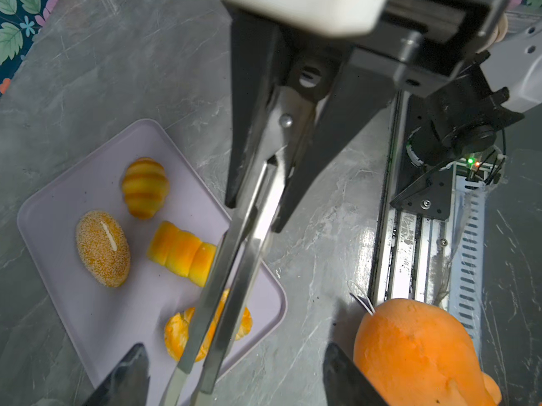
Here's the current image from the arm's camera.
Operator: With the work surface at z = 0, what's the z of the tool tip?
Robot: 30.8 centimetres
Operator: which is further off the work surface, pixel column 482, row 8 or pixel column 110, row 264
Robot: pixel column 482, row 8
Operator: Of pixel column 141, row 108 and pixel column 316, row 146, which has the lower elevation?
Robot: pixel column 141, row 108
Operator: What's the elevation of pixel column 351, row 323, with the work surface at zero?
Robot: 0.0 centimetres
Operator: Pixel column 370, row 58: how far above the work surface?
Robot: 33.5 centimetres
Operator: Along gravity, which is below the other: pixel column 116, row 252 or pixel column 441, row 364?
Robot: pixel column 116, row 252
